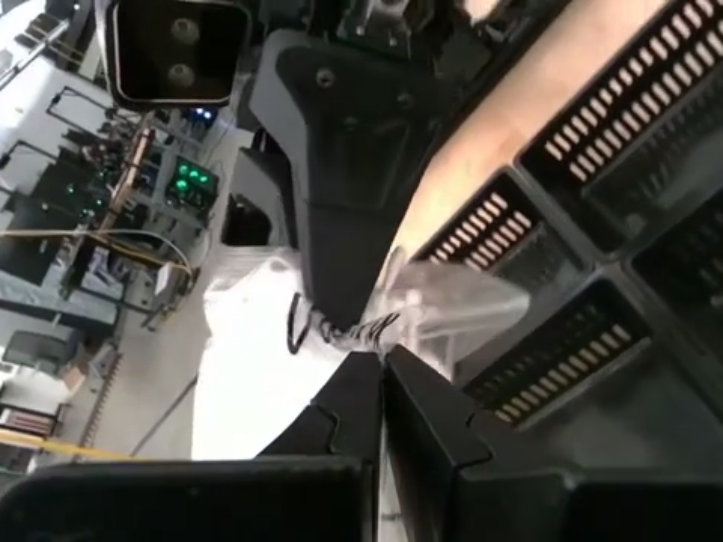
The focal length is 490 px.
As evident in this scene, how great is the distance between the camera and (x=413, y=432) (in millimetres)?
79

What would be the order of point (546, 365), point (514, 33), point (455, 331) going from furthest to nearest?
point (514, 33), point (546, 365), point (455, 331)

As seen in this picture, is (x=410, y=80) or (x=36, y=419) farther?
(x=36, y=419)

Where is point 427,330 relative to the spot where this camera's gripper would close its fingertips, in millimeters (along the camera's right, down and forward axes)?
(12, -5, 13)

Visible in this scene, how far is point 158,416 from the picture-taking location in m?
3.56

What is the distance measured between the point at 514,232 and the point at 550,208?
0.07 meters

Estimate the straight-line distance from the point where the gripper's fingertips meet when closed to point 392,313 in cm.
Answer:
1.8

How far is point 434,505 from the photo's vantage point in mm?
70

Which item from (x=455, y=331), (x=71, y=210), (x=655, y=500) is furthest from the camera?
(x=71, y=210)

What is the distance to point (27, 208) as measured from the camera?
4.11m

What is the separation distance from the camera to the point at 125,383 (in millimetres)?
4713

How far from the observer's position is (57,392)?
14.617 ft

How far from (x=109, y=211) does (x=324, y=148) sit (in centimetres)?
470.5

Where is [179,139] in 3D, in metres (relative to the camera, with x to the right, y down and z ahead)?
(-1.974, -1.429, 5.184)

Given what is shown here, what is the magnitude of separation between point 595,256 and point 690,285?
45 mm

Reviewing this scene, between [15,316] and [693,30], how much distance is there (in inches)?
201.95

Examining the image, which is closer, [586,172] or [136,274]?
[586,172]

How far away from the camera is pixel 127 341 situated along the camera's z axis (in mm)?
4895

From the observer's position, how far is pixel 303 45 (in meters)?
0.13

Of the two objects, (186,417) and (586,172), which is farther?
(186,417)

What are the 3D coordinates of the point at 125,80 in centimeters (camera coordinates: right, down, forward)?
(-8.2, -6.6, 16.5)

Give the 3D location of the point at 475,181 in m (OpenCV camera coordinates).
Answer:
(0.097, -0.077, 0.427)

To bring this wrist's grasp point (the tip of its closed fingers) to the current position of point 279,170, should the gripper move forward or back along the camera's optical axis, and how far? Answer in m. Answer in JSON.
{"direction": "forward", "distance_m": 0.050}

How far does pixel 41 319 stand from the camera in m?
4.29

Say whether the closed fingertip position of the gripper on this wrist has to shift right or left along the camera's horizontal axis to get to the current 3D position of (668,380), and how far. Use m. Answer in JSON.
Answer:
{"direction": "right", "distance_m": 0.145}

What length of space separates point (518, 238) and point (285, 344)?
25.8 centimetres

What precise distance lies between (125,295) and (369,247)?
5015 mm
